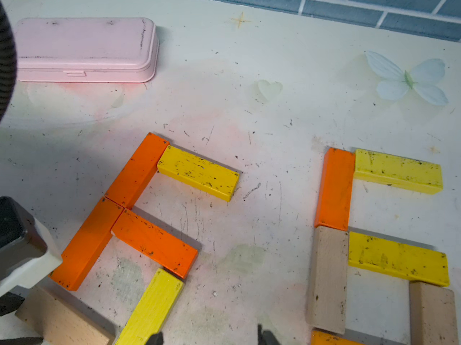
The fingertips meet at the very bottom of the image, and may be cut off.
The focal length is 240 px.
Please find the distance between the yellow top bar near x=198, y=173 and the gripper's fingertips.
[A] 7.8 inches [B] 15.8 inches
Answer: [A] 7.8 inches
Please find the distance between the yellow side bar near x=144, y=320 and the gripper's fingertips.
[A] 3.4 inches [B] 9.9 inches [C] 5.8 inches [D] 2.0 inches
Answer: [C] 5.8 inches
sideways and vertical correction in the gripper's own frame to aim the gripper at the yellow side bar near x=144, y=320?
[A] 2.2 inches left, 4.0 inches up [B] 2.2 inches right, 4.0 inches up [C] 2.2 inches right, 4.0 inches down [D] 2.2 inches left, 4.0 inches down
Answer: [D] 2.2 inches left, 4.0 inches down
